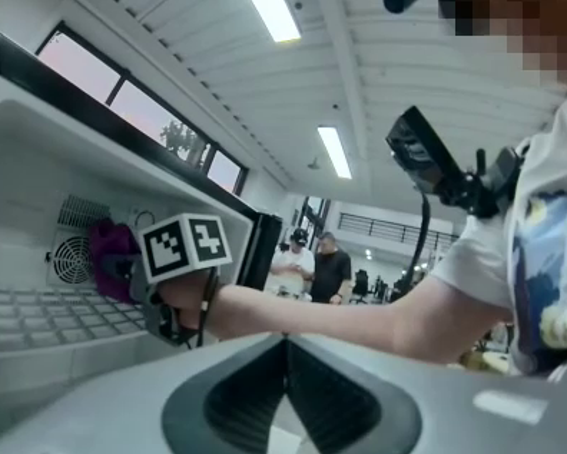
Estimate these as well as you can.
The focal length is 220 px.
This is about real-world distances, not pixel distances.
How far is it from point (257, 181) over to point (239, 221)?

About 3466 millimeters

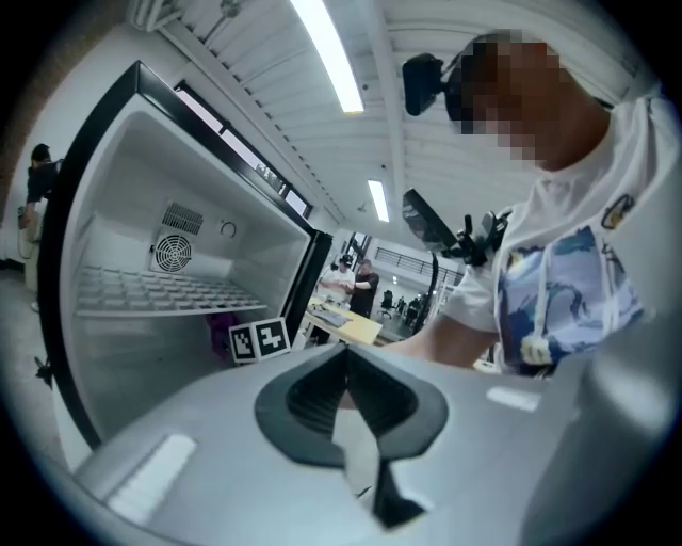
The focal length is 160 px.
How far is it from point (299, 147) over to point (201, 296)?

About 2758 millimeters

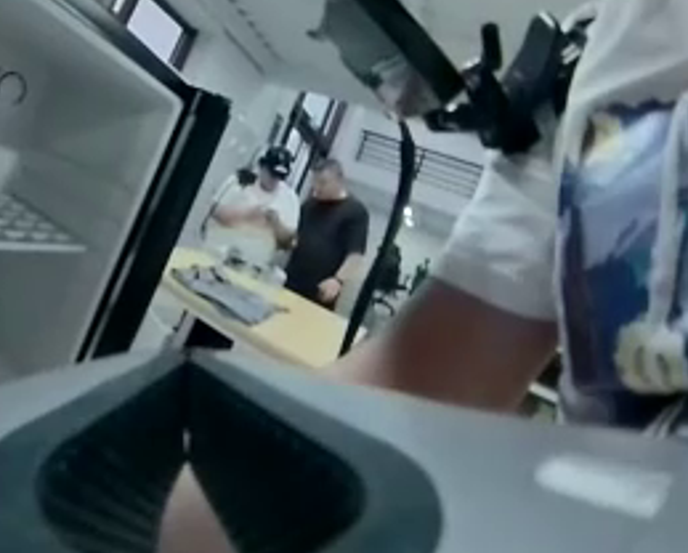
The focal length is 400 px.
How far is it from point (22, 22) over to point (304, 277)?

About 2168 millimeters

